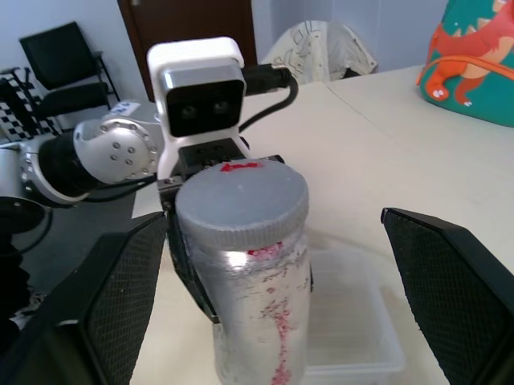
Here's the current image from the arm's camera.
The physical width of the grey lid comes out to 4.7 centimetres.
